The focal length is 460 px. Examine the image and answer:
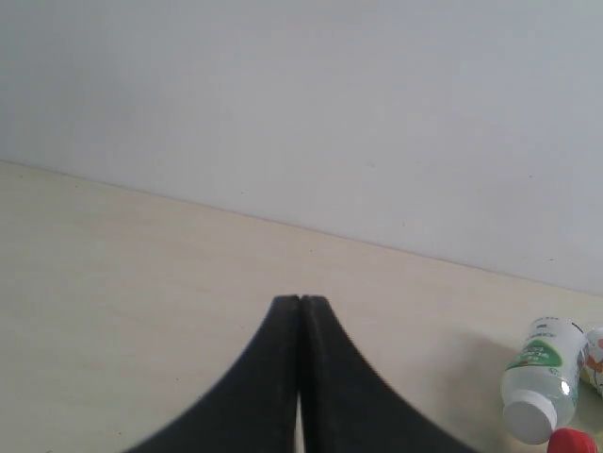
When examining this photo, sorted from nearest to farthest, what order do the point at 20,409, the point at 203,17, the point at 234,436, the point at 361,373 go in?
the point at 234,436
the point at 361,373
the point at 20,409
the point at 203,17

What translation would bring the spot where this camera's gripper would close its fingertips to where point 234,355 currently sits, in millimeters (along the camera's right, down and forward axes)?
(-62, 105, 307)

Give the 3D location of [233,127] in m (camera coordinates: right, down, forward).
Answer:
(-0.093, -0.108, 0.647)

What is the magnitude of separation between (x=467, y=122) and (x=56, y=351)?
1.831 feet

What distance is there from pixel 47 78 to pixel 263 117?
0.286 m

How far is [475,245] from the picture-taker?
73.1 cm

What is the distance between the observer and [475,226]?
71.6 cm

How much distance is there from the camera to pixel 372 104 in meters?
0.635

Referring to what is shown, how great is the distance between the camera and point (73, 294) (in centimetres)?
44.9

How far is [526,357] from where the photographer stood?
0.451 meters

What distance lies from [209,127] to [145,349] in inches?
13.18

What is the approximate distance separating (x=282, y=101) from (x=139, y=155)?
0.218 meters

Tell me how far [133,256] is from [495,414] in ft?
1.344

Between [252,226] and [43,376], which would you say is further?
[252,226]

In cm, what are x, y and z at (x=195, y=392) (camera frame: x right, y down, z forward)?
(-8.5, 15.1, 37.9)

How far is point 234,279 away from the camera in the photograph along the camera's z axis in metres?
0.539

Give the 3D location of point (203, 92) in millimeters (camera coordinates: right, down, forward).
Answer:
(-129, -153, 626)

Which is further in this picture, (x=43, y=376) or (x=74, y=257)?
(x=74, y=257)

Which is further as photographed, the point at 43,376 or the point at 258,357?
the point at 43,376

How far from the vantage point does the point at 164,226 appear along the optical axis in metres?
0.614

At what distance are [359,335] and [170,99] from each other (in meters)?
0.393

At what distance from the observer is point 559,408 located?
0.398 meters

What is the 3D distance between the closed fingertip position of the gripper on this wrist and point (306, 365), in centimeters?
2.5

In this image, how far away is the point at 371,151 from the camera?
664 millimetres

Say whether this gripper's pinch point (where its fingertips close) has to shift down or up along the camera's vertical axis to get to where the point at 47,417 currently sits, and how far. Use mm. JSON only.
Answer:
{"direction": "down", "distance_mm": 116}

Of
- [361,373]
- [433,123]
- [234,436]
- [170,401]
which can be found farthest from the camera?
[433,123]

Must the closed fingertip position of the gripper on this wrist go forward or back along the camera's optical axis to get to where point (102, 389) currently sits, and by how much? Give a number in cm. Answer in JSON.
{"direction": "forward", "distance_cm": 24.0}
